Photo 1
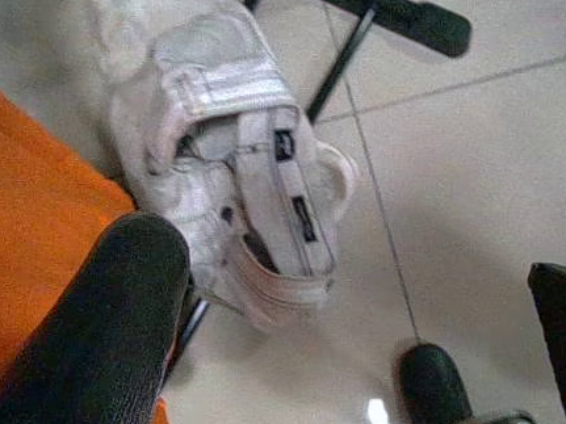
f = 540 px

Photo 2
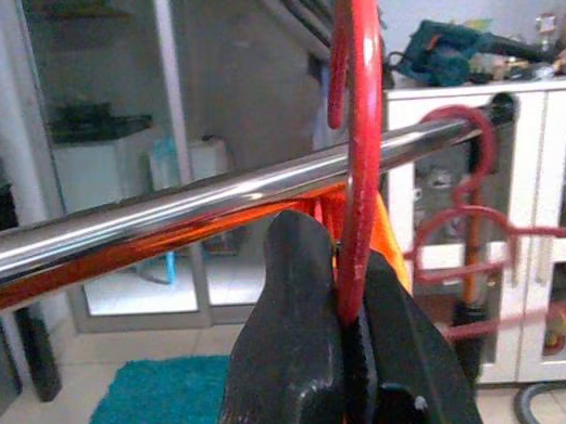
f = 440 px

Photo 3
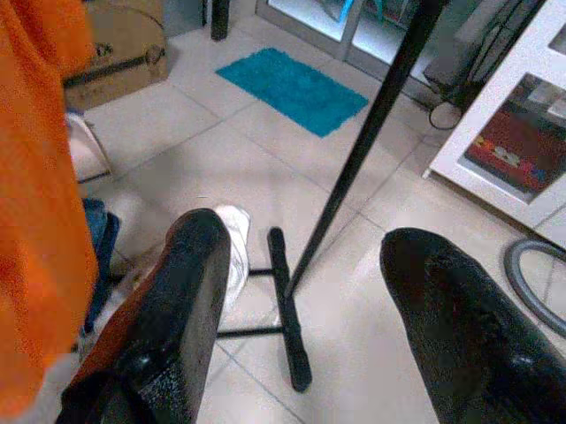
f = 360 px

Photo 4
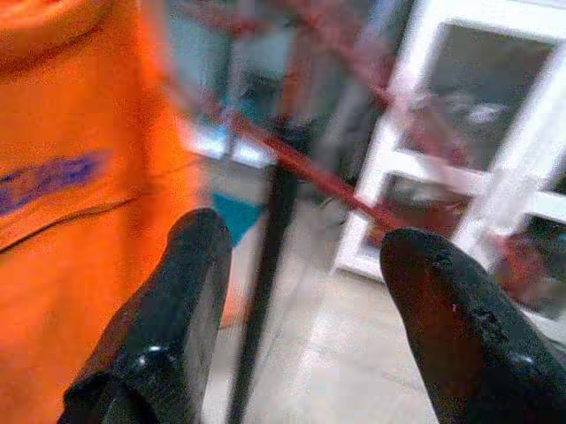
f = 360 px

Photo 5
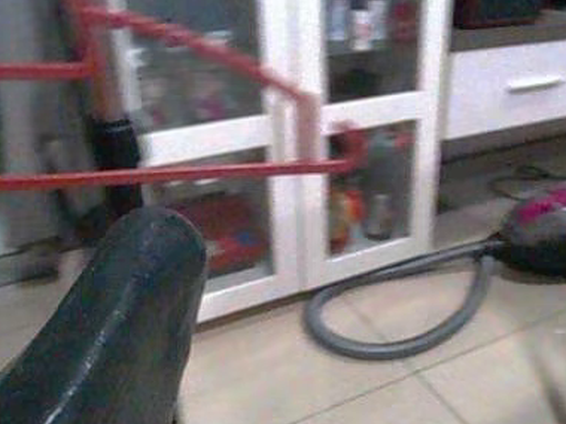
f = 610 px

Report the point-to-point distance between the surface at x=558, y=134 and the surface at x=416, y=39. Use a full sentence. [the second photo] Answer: The Euclidean distance from the surface at x=558, y=134 to the surface at x=416, y=39 measures 38 centimetres.
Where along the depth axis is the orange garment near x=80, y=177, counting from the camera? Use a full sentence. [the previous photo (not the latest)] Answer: From the lens, the orange garment near x=80, y=177 is about 30 centimetres away.
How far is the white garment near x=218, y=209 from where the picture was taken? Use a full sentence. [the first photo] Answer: From where the picture was taken, the white garment near x=218, y=209 is about 60 centimetres away.
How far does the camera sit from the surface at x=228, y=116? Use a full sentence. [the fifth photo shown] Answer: Relative to the camera, the surface at x=228, y=116 sits at a depth of 110 centimetres.
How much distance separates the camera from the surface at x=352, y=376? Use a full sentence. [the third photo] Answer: Looking through the camera, the surface at x=352, y=376 is about 73 centimetres away.
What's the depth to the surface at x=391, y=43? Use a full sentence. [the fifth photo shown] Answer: The surface at x=391, y=43 lies at roughly 117 centimetres from the camera.
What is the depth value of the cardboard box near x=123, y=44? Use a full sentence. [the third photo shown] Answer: In camera coordinates, the cardboard box near x=123, y=44 has a depth of 102 centimetres.
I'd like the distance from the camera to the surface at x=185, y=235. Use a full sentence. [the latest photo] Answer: The surface at x=185, y=235 sits 10 centimetres from the camera.
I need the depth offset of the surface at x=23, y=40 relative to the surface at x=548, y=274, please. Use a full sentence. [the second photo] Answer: The additional distance from the camera to the surface at x=23, y=40, beyond the surface at x=548, y=274, is 21 centimetres.
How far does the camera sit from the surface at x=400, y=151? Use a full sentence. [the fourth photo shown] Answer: The distance between the lens and the surface at x=400, y=151 is 90 centimetres.
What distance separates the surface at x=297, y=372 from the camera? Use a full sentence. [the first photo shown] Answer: The surface at x=297, y=372 lies at roughly 62 centimetres from the camera.
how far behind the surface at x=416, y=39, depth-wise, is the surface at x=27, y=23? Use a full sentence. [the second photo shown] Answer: The front-to-back separation from the surface at x=416, y=39 back to the surface at x=27, y=23 is 25 centimetres.
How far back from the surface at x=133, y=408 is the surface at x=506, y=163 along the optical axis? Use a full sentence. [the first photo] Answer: The difference in camera distance, the surface at x=506, y=163 minus the surface at x=133, y=408, is 55 centimetres.
